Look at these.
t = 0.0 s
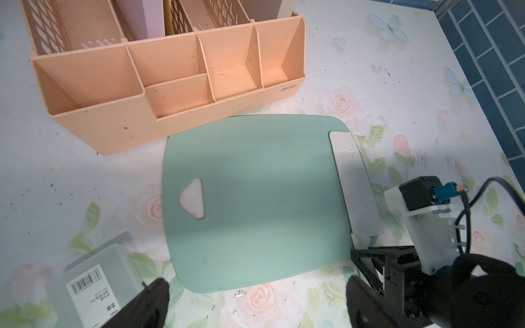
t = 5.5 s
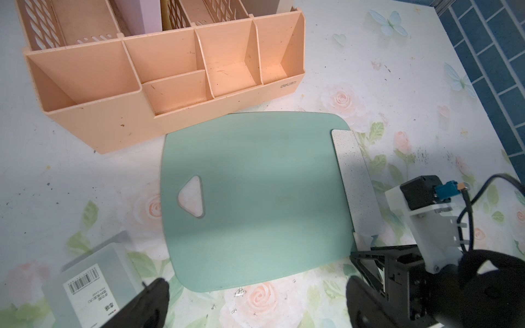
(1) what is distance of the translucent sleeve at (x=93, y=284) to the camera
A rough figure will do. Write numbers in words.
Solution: nineteen centimetres
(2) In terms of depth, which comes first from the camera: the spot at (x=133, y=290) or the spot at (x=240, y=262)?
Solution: the spot at (x=133, y=290)
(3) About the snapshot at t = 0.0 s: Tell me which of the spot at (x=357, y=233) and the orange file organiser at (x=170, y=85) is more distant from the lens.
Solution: the spot at (x=357, y=233)
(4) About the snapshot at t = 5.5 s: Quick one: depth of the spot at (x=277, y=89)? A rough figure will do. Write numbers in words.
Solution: thirty centimetres
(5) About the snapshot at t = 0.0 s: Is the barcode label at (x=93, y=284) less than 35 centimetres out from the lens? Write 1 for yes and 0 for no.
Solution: 1
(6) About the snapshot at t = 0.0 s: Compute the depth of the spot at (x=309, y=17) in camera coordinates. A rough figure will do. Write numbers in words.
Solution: forty-two centimetres
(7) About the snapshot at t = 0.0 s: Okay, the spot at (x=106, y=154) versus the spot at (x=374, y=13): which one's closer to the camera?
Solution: the spot at (x=106, y=154)
